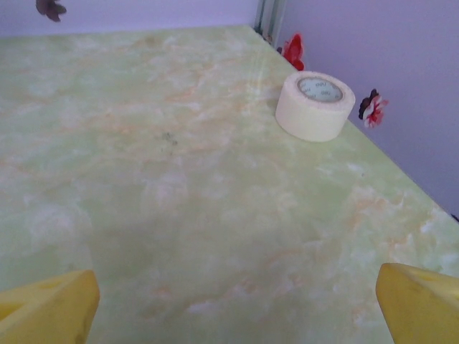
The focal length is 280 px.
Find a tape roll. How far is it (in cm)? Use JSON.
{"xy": [316, 103], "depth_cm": 24.1}
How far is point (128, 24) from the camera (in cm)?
39.9
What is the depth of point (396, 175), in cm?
24.6
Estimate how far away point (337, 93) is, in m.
0.26
